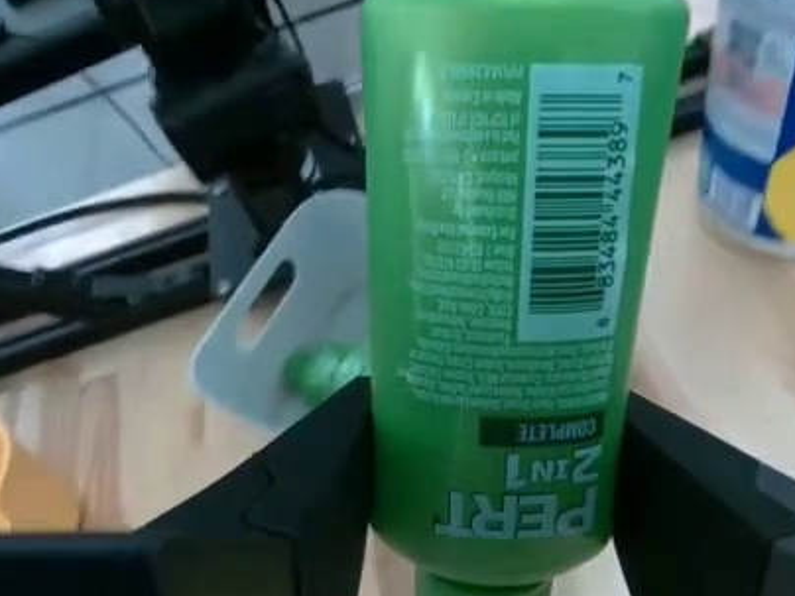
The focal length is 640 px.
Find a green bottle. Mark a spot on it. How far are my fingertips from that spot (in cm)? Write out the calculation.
Where the fingertips would meet: at (488, 407), depth: about 10.9 cm
Green bottle: at (524, 67), depth: about 6.9 cm
Forward = object depth - fingertip depth = 6.9 - 10.9 = -4.0 cm
Right of the fingertips: about 0.0 cm
Down from the fingertips: about -4.4 cm
Straight-line distance = sqrt(forward^2 + right^2 + down^2) = sqrt((-4.0)^2 + 0.0^2 + (-4.4)^2) = 5.9 cm
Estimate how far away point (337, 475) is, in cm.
7.3
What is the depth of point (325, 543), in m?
0.070
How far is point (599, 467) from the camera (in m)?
0.085
